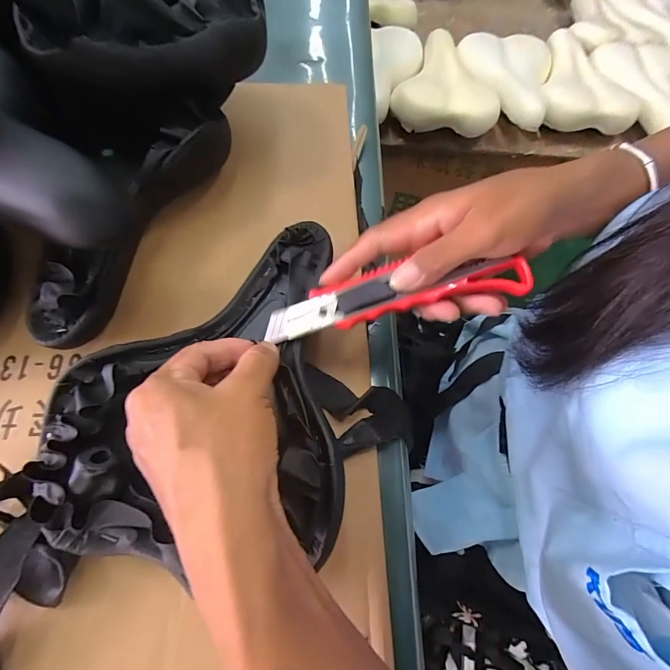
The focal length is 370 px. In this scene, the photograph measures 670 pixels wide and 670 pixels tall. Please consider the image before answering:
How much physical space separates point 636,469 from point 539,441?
0.097 m

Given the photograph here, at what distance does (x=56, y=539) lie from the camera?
19.1 cm

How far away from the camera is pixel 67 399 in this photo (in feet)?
0.692

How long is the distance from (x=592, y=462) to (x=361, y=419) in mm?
135

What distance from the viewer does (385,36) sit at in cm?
66.6

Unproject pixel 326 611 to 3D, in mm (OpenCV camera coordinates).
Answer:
(-3, 108, 143)

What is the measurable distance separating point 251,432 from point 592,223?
24.3 cm

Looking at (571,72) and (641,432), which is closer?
(641,432)

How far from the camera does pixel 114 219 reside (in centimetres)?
20.5

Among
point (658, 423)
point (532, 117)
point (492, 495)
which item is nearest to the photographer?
point (658, 423)

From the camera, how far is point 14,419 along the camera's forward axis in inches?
10.01

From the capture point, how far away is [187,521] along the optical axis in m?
0.132

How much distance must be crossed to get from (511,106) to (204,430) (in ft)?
2.421

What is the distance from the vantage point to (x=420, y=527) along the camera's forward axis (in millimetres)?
372

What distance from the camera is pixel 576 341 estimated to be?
193 mm

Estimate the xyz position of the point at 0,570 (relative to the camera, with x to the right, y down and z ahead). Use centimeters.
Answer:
(-18.3, 12.9, 20.0)

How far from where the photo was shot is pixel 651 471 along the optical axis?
0.152 metres

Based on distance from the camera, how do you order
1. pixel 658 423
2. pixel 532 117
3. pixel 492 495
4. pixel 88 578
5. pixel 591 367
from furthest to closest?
pixel 532 117 > pixel 492 495 > pixel 88 578 > pixel 591 367 > pixel 658 423

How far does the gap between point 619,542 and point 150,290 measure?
13.39 inches

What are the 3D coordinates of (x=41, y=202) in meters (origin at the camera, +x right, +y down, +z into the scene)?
(-0.149, -0.067, 0.185)

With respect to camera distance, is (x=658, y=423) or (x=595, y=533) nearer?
(x=658, y=423)

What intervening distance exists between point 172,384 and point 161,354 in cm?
6.8

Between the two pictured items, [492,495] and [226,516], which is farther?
[492,495]
